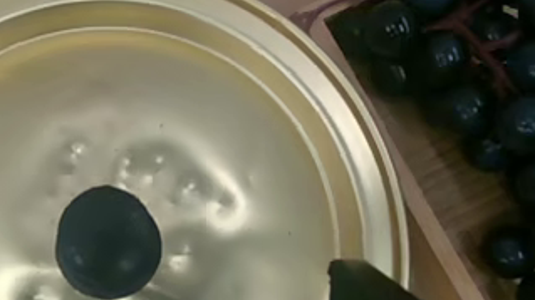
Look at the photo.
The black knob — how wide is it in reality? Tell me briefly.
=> Approximately 26 mm.
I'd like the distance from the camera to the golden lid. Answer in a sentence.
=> It's about 198 mm away.
